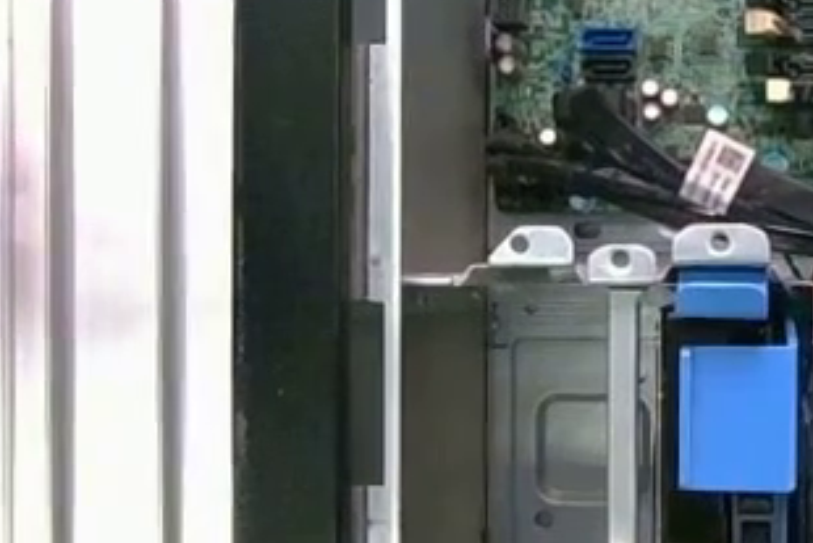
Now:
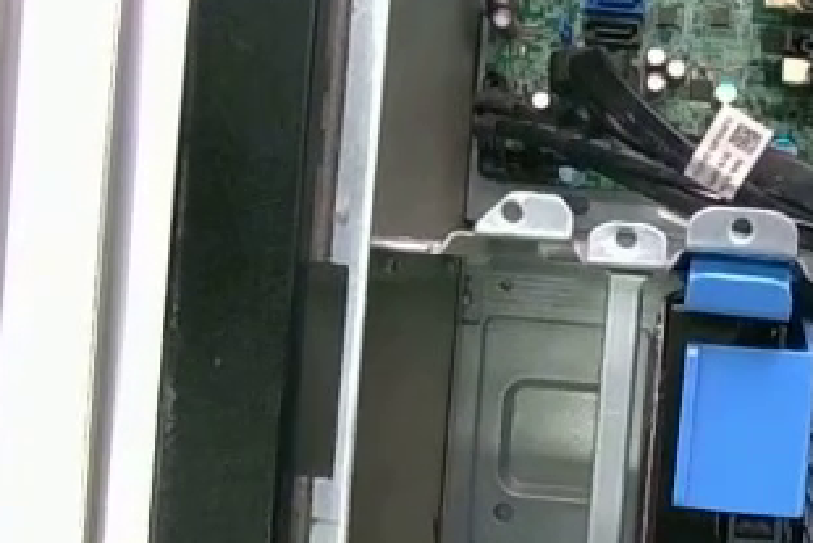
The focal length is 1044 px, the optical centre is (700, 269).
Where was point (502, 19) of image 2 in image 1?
[506, 65]
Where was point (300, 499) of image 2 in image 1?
[357, 504]
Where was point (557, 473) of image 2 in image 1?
[589, 479]
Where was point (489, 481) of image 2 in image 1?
[528, 491]
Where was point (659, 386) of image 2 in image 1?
[661, 387]
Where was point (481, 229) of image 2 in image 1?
[494, 261]
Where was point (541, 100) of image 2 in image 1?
[548, 137]
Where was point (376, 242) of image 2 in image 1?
[405, 279]
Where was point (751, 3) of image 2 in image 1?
[735, 30]
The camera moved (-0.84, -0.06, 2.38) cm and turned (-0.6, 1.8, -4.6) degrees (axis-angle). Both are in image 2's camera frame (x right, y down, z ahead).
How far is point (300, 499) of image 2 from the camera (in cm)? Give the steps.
Match in image 1: (357, 504)
Lens distortion: small
Corrected for the turn = (357, 504) rotated by (0.6, -1.8, 4.6) degrees = (304, 465)
Disparity in y = 465 − 499 = -34 px
Pixels from centre = 465 − 269 = 196 px
Depth = (focal length × move down − pixels from centre × move ahead) / disparity = (1044 × (-0.06) − 196 × 2.38) / (-34) = (-62.64 − 466.48) / (-34) = -529.12 / (-34) = 15.6 cm
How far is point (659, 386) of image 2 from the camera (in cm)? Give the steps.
Match in image 1: (661, 387)
Lens distortion: small
Corrected for the turn = (661, 387) rotated by (0.6, -1.8, 4.6) degrees = (619, 371)
Disparity in x = 619 − 659 = -40 px
Pixels from centre = 619 − 700 = -81 px
Depth = (focal length × move right − pixels from centre × move ahead) / disparity = (1044 × (-0.84) − (-81) × 2.38) / (-40) = (-876.96 − (-192.78)) / (-40) = -684.18 / (-40) = 17.1 cm
